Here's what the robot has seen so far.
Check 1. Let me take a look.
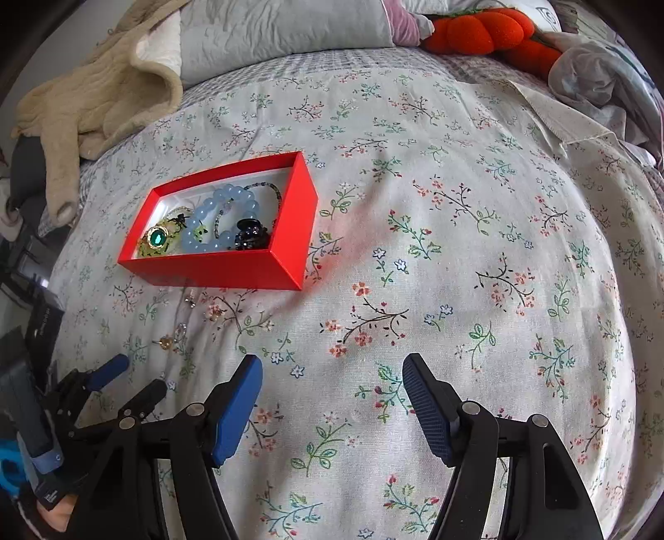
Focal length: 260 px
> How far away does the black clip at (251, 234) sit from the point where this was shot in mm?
About 157 millimeters from the camera.
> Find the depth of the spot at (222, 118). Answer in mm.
The camera is 323 millimeters from the spot at (222, 118).
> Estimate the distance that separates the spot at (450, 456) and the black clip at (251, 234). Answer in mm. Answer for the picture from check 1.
I'd say 158 millimeters.
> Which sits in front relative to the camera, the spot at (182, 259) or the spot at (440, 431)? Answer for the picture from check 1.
It looks like the spot at (440, 431) is nearer.
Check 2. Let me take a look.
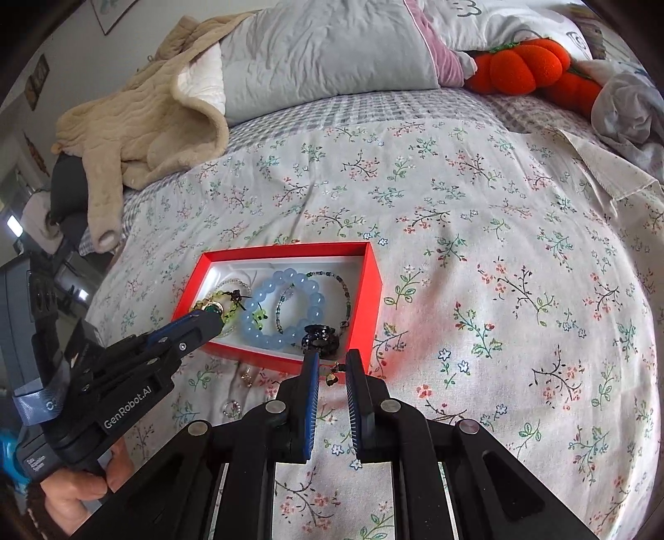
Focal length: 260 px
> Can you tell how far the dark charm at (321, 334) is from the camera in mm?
159 millimeters.
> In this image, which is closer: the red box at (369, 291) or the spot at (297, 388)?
It looks like the spot at (297, 388) is nearer.
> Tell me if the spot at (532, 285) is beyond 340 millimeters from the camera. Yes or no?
no
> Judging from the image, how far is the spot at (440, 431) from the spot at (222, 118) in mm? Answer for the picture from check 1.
I'd say 472 millimeters.
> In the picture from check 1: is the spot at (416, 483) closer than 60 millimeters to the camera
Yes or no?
no
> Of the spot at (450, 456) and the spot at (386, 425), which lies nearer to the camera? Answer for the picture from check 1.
The spot at (450, 456) is in front.
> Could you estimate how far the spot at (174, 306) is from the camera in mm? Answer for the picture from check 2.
I'd say 295 millimeters.
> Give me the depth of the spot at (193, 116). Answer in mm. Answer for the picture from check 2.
The depth is 533 millimeters.
